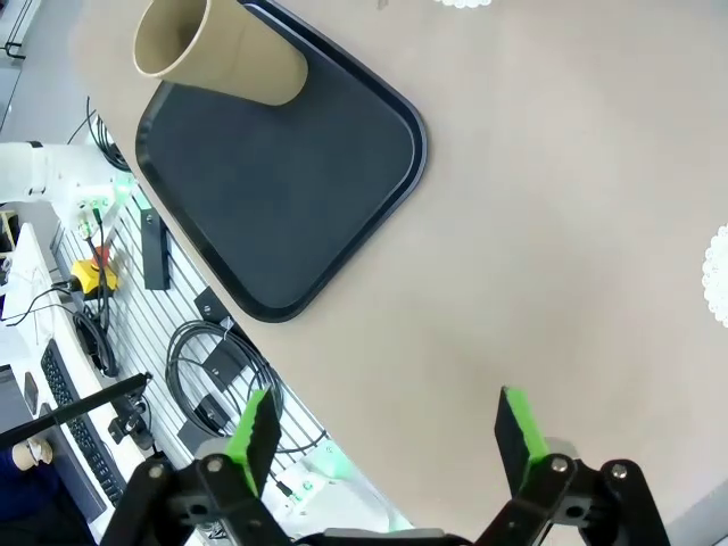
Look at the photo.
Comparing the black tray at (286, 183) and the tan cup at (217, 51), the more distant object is the black tray.
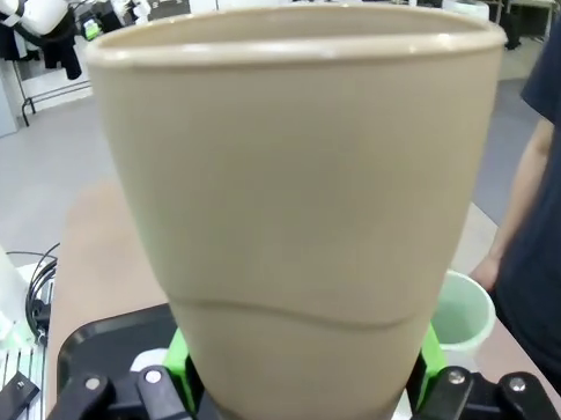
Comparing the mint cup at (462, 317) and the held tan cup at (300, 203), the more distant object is the mint cup.
